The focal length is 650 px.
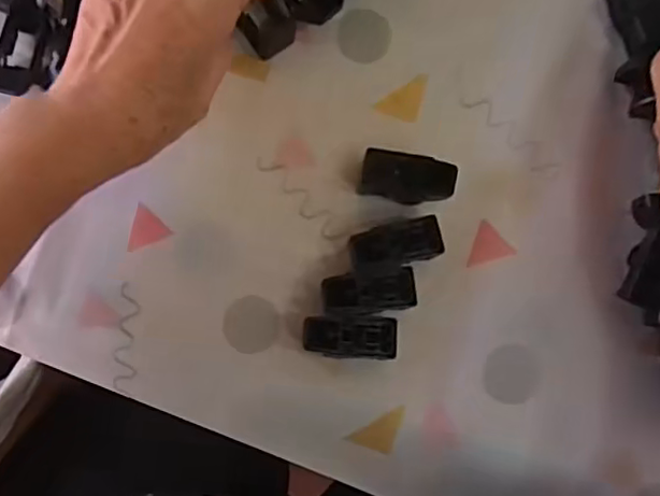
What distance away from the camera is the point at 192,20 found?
0.317 metres

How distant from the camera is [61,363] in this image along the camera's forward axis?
0.343 m

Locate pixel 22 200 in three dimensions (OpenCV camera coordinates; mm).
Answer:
(-140, -21, 281)

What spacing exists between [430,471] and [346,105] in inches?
8.39

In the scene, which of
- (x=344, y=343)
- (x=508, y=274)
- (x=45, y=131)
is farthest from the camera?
(x=508, y=274)

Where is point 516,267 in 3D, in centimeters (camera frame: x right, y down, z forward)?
(10.1, 1.4, 39.0)

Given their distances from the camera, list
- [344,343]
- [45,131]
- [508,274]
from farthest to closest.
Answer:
[508,274], [344,343], [45,131]

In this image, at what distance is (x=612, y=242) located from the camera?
400 mm

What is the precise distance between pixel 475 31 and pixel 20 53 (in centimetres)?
26.2

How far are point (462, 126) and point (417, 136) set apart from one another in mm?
26

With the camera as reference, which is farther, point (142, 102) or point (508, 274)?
point (508, 274)

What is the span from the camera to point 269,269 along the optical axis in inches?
14.62

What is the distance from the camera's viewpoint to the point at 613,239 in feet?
1.314

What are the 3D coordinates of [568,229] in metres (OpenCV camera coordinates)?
(0.129, -0.007, 0.398)

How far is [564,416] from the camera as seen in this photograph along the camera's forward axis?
0.368 m

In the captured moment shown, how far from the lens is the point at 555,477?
0.370 metres

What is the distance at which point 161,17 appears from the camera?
31.1cm

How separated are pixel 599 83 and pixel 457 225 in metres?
0.117

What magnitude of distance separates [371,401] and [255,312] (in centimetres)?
8.1

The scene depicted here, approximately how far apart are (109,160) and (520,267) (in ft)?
0.762

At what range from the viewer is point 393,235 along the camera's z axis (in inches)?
14.35

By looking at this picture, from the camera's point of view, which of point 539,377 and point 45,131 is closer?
point 45,131
